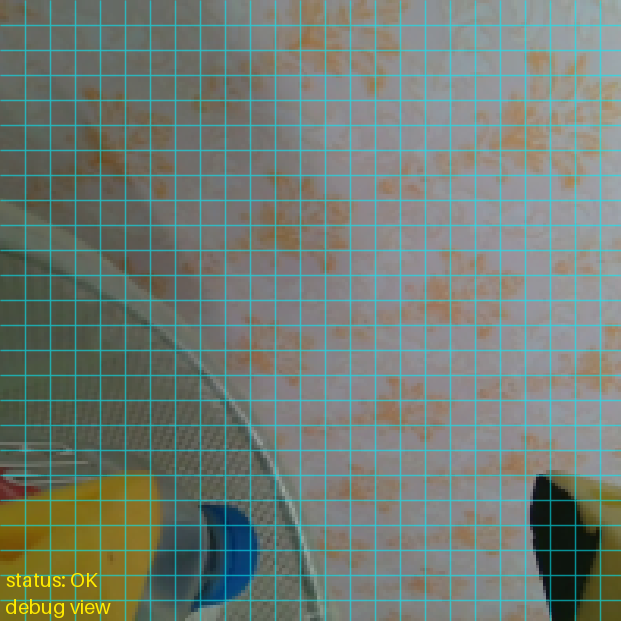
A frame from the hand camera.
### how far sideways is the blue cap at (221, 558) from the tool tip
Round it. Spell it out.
Left: three centimetres

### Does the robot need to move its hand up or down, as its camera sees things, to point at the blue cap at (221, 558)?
Down

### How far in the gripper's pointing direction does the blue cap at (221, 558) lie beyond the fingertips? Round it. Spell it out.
Four centimetres

